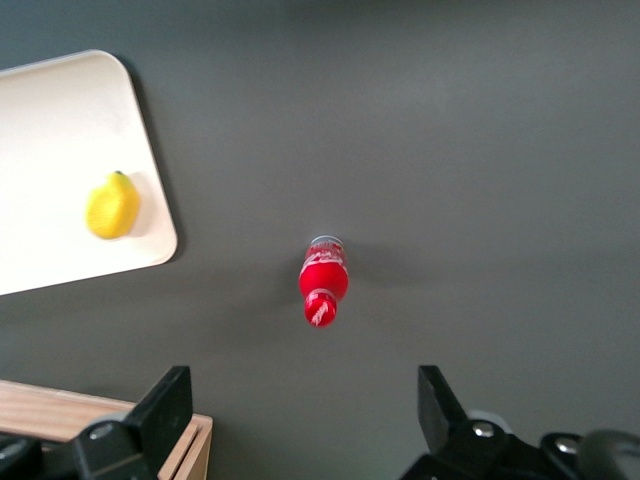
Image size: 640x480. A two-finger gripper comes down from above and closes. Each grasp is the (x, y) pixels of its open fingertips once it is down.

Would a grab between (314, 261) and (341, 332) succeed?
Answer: Yes

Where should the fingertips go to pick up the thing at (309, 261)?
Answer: [[294, 290], [349, 292]]

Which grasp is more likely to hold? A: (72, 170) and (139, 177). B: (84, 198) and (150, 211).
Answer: B

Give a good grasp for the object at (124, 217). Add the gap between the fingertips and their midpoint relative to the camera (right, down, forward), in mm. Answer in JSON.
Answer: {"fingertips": [[86, 189], [147, 224]], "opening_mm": 81, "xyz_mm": [-248, -40, 458]}

